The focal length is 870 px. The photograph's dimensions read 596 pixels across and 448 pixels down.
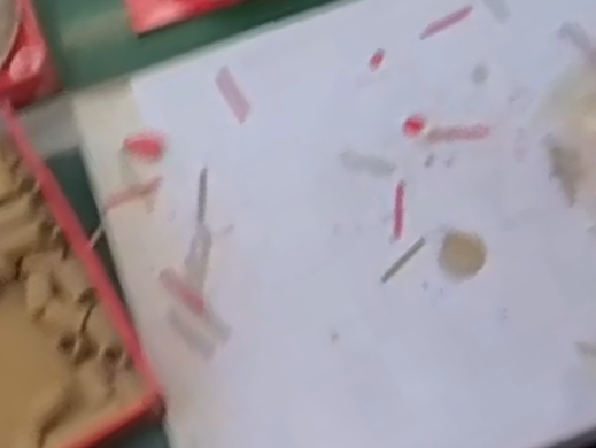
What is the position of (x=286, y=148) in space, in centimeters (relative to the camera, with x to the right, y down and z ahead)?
(-0.8, -5.3, 60.4)

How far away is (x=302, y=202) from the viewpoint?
0.589 metres

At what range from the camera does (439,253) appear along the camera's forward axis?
22.23 inches

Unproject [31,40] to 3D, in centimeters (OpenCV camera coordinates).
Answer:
(-19.1, -13.2, 62.8)

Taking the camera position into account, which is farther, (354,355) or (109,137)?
(109,137)

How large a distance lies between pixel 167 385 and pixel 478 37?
0.324m

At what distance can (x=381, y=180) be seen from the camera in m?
0.589

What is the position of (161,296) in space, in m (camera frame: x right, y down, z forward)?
(-0.088, 0.047, 0.571)

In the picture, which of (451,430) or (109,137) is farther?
(109,137)

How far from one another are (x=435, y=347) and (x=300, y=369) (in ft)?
0.284

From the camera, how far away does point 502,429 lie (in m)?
0.532

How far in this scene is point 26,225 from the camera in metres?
0.572

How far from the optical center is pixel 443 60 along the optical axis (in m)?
0.616

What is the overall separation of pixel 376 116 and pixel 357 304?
136 millimetres

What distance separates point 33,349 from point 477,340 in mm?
277

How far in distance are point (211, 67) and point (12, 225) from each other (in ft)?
0.587

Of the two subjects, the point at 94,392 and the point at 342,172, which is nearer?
the point at 94,392

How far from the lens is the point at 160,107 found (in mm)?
623

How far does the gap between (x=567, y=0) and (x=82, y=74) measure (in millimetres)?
375

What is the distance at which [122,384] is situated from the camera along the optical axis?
0.536 m

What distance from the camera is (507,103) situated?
588 millimetres
